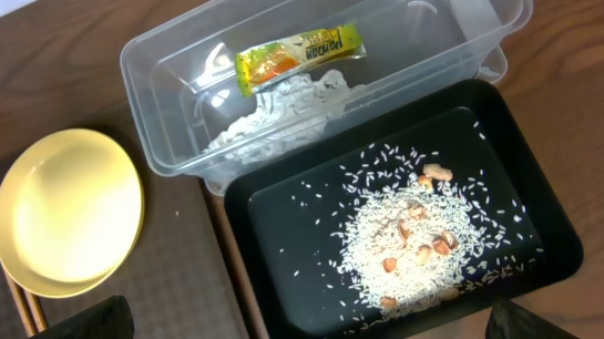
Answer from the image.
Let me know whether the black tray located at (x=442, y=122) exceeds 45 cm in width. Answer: No.
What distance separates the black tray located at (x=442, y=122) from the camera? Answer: 35.9 cm.
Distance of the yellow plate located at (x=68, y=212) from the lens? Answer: 41.2 cm.
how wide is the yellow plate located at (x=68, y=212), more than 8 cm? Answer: Yes.
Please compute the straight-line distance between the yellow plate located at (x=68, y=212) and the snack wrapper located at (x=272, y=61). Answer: 28.9 cm.
